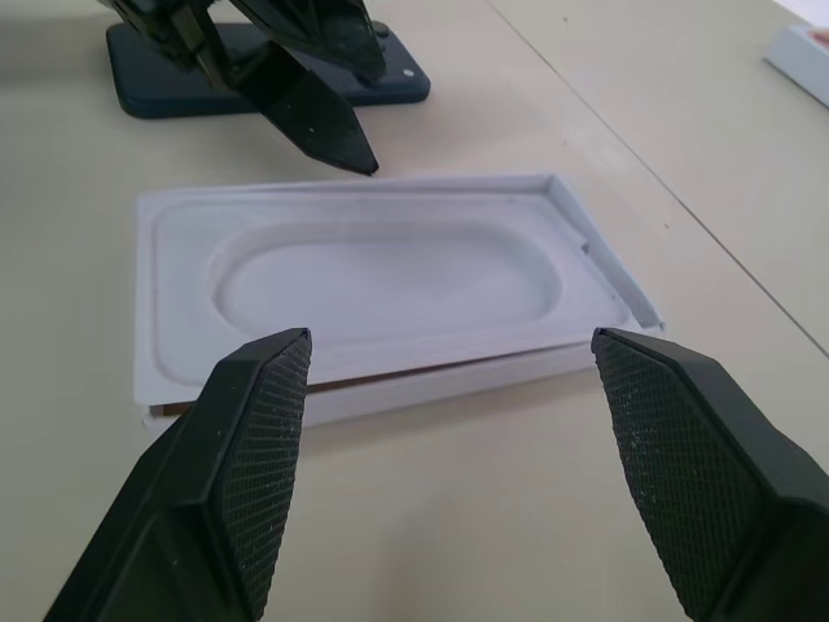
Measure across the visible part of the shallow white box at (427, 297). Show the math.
True span ≈ 18.0 cm
Endpoints: (137, 312), (637, 287)
Span in pixels = sqrt((637 - 137)^2 + (312 - 287)^2) = 501 px
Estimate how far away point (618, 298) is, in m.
0.203
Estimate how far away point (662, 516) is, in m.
0.076
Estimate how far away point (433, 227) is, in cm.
21.2
